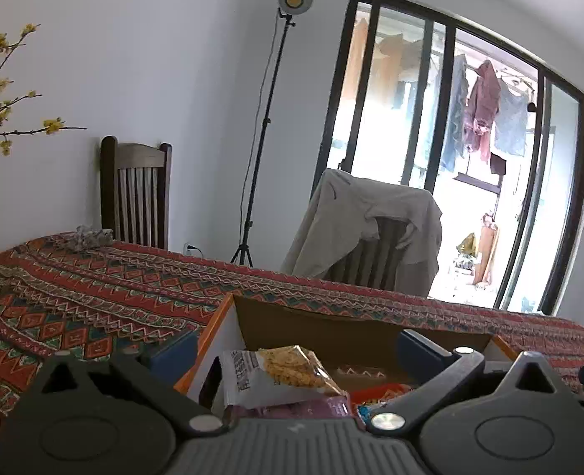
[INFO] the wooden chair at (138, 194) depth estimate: 86.7 centimetres
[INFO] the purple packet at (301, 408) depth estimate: 17.8 centimetres
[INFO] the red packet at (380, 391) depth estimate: 25.5 centimetres
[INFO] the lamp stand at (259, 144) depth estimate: 161.7 centimetres
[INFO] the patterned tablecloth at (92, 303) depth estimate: 35.0 centimetres
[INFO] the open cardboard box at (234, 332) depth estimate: 30.2 centimetres
